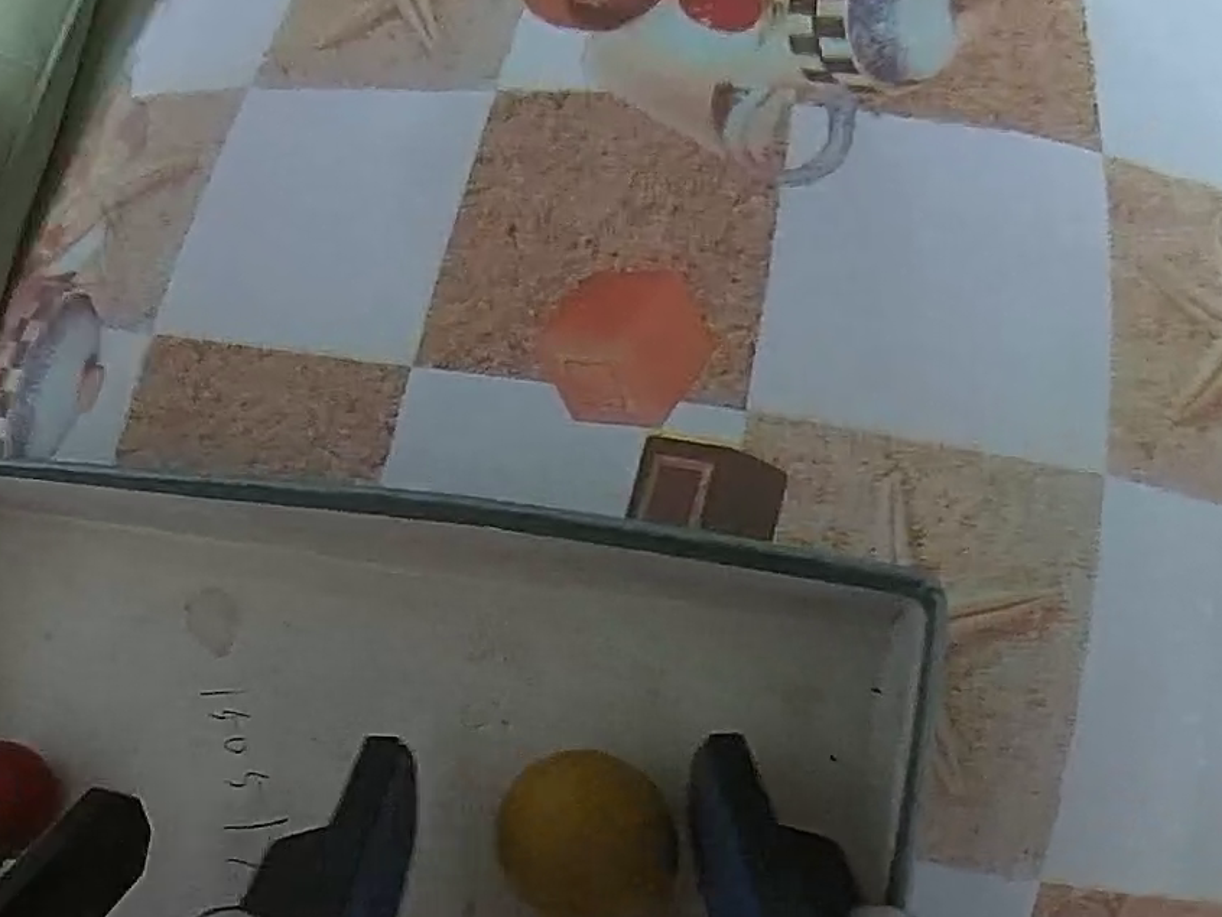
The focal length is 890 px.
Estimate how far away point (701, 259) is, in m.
0.153
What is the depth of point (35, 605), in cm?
16.7
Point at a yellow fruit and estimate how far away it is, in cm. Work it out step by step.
Location: (582, 820)
Edges: (497, 839), (675, 839)
Size in the image = 675 − 497 = 178 px
Real size ≈ 2.5 cm
Depth = focal length × real size / size in the image = 890 × 2.5 / 178 = 12.5 cm
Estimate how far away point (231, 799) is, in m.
0.146
